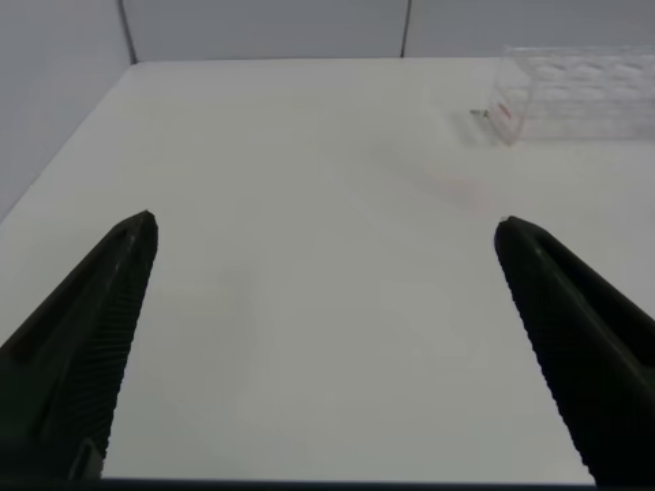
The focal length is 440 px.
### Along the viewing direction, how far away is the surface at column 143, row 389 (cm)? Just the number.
24.8

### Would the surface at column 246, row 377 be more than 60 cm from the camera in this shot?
no

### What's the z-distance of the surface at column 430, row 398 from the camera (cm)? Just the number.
25.7

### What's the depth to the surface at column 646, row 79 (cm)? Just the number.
46.3

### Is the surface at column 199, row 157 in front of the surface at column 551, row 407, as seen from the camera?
no

